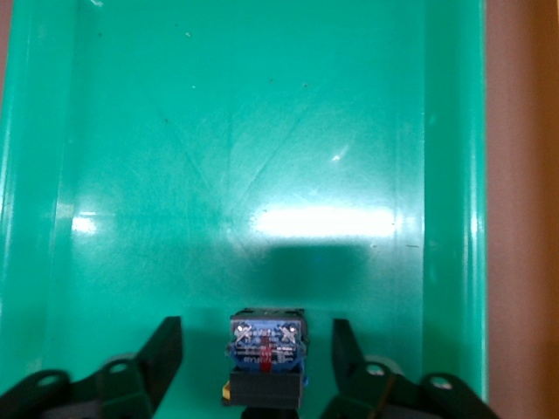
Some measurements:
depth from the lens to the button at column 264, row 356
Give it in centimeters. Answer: 15.0 centimeters.
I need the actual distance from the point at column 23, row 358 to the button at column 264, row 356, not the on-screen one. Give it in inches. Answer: 5.6 inches.
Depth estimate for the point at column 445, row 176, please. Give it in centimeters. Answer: 16.4 centimeters.
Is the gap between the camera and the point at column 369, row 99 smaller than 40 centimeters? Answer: Yes.
